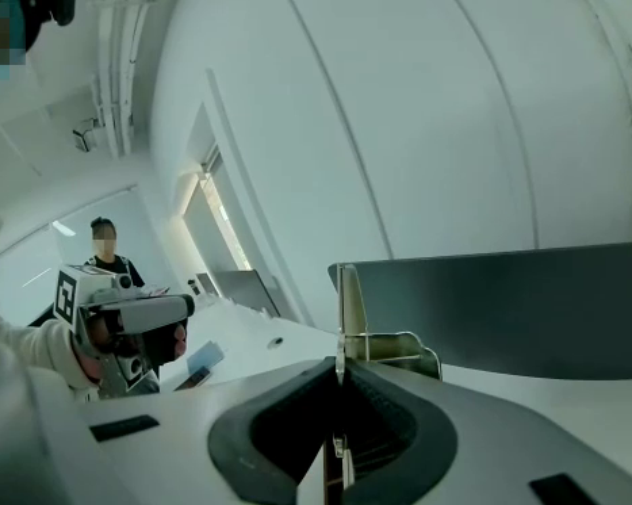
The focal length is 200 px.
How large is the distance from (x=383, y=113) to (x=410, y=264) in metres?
0.301

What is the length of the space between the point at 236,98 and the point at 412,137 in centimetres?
64.8

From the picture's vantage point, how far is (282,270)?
835 millimetres

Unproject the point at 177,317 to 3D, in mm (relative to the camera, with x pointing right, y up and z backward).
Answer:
(-152, -69, -197)

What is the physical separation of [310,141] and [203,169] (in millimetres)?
1276

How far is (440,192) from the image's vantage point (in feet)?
1.111

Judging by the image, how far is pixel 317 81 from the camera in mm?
405

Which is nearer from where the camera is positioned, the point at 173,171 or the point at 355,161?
the point at 355,161

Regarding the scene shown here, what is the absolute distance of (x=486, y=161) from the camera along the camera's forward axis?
0.262 metres

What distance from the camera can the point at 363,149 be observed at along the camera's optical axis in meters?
0.410

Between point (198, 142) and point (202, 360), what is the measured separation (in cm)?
117.7

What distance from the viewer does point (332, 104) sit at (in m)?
0.409

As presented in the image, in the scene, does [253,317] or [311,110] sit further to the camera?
[253,317]

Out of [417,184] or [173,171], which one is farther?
[173,171]

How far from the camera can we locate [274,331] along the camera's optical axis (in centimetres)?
81.4

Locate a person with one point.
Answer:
(107, 252)

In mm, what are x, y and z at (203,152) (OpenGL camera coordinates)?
(-753, 663, -1208)

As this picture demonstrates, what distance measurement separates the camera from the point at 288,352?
0.636m
